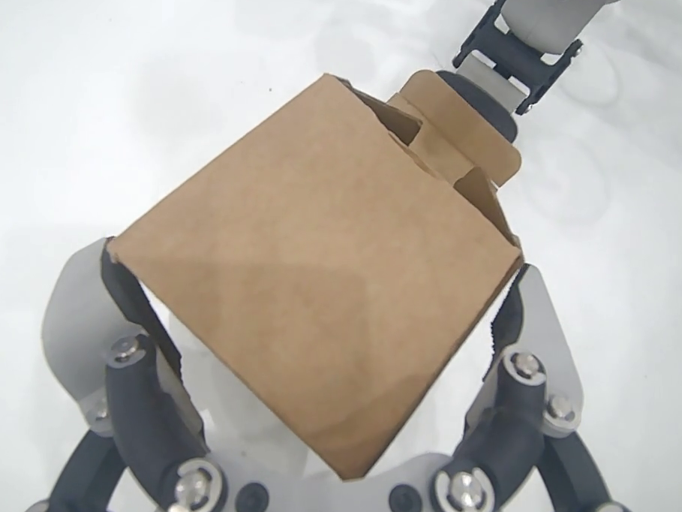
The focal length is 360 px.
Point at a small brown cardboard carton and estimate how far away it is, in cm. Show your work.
Position in the image: (335, 254)
Edges: (246, 135), (459, 344)
Size in the image = √((459 - 246)² + (344 - 135)²) = 298 px
Actual size ≈ 8.6 cm
Distance from the camera = focal length · actual size / size in the image = 360 · 8.6 / 298 = 10.4 cm
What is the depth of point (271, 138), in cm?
10.5
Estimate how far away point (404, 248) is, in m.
0.100
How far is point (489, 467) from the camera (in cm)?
6.3
